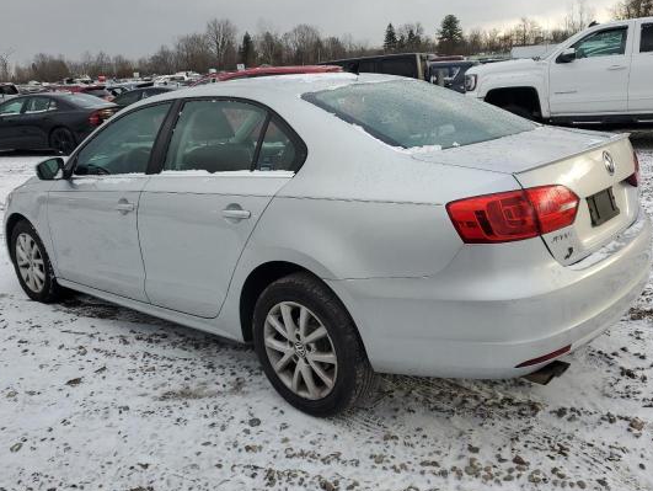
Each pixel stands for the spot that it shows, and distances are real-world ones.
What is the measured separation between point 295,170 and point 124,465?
1521 millimetres

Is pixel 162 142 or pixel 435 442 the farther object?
pixel 162 142

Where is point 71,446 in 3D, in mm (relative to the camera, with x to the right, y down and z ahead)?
(-1182, 930, 2926)

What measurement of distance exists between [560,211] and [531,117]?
396 inches

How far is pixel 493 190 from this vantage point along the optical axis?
239 cm

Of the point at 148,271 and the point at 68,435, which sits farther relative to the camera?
the point at 148,271

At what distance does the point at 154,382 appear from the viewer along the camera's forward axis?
11.5ft

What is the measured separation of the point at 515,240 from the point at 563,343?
48 cm

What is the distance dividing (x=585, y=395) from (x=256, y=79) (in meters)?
2.42

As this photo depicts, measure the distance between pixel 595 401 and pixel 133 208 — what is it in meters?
2.68

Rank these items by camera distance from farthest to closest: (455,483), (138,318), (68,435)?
(138,318), (68,435), (455,483)

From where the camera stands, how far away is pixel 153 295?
372cm

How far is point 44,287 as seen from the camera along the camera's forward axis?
4749 mm

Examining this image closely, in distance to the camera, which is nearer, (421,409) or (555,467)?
(555,467)

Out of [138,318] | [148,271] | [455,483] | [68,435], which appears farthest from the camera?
[138,318]

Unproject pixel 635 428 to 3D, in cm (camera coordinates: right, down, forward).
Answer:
(136, 81, 282)

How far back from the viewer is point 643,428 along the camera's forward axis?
2.81 metres

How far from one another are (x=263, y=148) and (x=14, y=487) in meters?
1.88

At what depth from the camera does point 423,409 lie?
310 cm

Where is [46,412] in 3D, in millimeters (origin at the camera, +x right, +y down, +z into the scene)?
(-1436, 856, 3224)

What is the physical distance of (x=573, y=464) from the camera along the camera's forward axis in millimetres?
2621

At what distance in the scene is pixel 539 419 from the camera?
295 cm

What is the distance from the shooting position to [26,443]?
297 cm
